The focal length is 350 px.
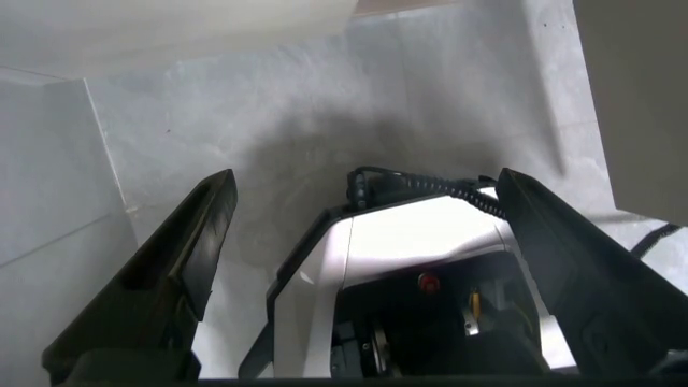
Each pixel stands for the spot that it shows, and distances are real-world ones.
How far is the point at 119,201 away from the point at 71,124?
0.503ft

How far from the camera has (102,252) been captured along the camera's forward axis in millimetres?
560

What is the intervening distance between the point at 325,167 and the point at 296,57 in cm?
20.2

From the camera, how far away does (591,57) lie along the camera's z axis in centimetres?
57.7

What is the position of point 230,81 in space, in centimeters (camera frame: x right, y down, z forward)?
(-19.6, -20.1, 61.1)

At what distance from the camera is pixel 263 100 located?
627 millimetres

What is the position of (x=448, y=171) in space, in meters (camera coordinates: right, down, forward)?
(0.212, -0.050, 0.706)

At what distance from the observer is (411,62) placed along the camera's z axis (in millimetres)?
646

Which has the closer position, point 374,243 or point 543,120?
point 374,243

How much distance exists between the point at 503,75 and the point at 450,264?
41.2 centimetres

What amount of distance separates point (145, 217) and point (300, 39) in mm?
429

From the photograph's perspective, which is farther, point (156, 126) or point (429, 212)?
point (156, 126)

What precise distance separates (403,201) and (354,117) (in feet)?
0.866

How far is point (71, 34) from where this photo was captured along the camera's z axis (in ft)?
1.104

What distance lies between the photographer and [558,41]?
0.672 meters

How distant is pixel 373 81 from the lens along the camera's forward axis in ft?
2.116

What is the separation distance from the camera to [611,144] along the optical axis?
1.988ft

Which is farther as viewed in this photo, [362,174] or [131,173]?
[131,173]

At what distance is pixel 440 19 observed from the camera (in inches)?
25.02

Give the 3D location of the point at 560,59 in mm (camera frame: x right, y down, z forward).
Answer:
(424, -267, 680)

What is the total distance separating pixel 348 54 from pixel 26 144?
49.1 centimetres
